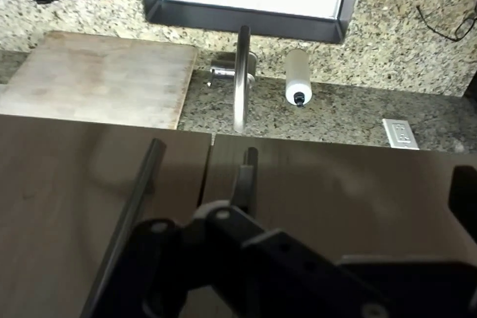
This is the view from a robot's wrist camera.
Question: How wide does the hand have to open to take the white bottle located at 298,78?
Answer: approximately 2.4 inches

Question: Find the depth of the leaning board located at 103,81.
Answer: approximately 32.8 inches

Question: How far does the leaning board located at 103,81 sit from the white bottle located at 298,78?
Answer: approximately 17.8 inches

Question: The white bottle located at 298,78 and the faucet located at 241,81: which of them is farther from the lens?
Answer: the white bottle

